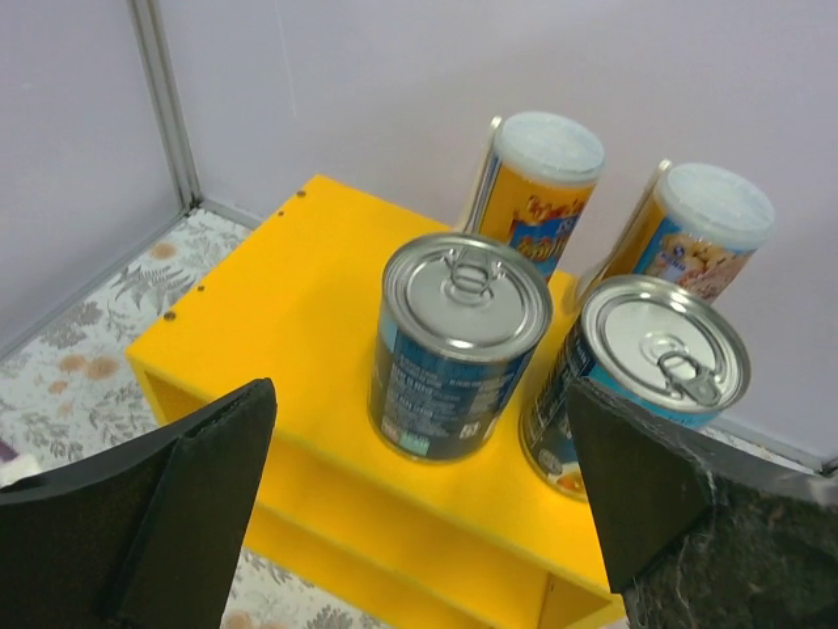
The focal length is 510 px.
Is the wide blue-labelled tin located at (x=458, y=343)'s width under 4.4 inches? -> yes
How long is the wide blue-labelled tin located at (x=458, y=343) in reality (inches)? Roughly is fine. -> about 5 inches
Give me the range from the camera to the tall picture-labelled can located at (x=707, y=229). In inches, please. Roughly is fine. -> about 11 inches
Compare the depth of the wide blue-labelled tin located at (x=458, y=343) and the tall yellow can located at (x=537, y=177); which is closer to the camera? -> the wide blue-labelled tin
